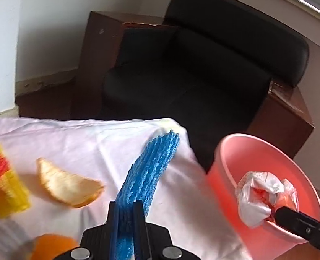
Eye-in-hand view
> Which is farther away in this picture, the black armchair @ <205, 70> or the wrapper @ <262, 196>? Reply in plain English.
I think the black armchair.
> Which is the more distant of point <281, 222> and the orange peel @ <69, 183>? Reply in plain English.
The orange peel @ <69, 183>, it's more distant.
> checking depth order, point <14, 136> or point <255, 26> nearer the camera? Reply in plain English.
It looks like point <14, 136> is nearer.
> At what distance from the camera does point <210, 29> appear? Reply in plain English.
Close to 44.8 inches.
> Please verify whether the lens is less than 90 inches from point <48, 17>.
yes
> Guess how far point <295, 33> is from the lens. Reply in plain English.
It's about 40.9 inches away.
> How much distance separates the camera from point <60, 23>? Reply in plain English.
Depth: 44.3 inches.
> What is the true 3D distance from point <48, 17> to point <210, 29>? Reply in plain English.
It's about 33.1 inches.
